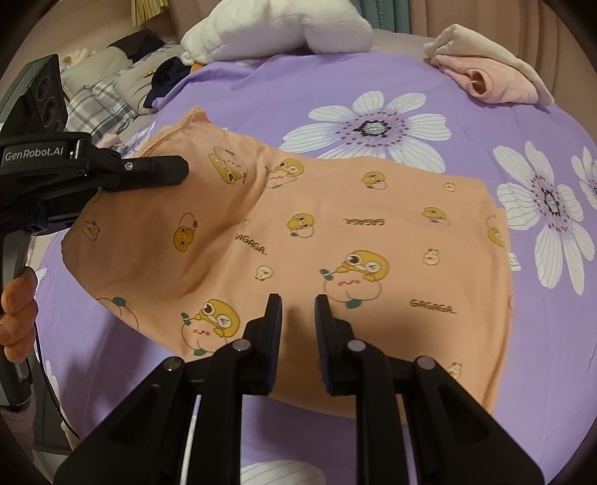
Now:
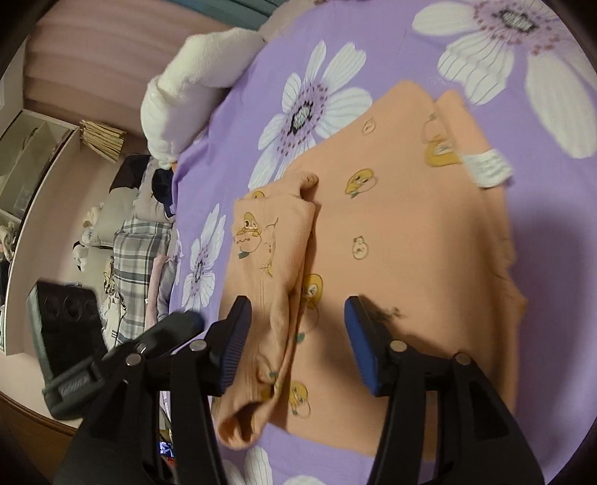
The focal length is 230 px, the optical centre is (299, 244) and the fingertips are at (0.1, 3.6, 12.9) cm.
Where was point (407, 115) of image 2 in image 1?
[479, 202]
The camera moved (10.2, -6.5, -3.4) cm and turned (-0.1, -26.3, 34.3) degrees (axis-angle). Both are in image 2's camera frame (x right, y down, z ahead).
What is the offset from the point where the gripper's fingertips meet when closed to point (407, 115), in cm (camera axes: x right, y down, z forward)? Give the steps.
Match in image 1: (479, 202)
Lens distortion: too large to triangulate
Depth ≈ 11.6 cm
Right of the camera ≈ 6.8 cm
Down from the camera ≈ -8.1 cm
From the fingertips = (right, down, depth) − fingertips = (6.8, -8.1, 11.6) − (0.1, 3.6, 12.9) = (6.7, -11.7, -1.3) cm
Between the fingers? no
